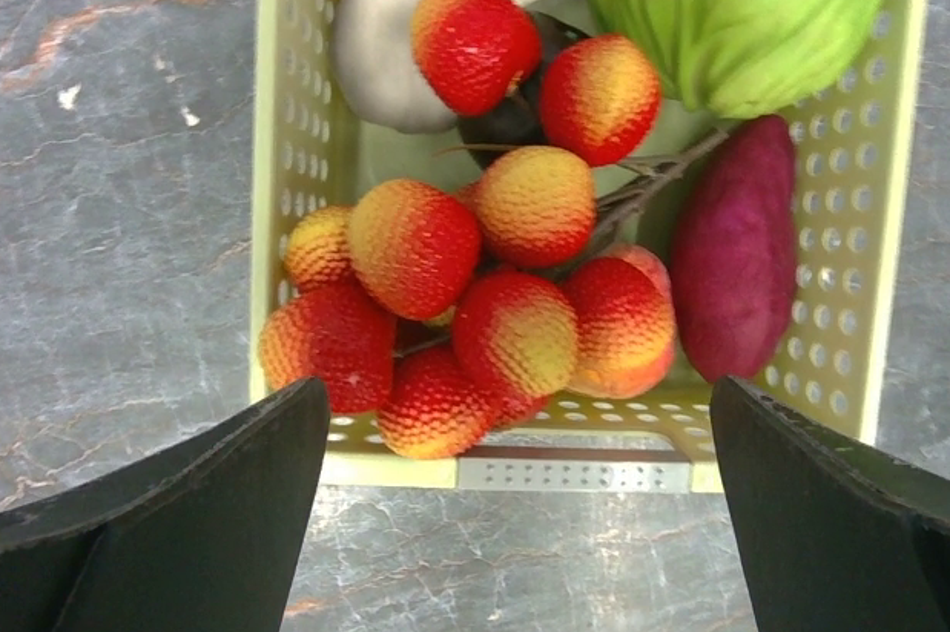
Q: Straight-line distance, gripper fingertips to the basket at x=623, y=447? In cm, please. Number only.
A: 9.6
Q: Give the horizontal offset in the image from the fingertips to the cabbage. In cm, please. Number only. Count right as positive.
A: +6.8
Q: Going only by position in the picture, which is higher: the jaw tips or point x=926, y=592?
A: the jaw tips
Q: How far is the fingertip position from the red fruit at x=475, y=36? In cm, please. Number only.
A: 10.7
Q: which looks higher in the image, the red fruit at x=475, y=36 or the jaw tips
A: the red fruit at x=475, y=36
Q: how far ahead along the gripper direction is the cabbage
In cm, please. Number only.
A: 11.3
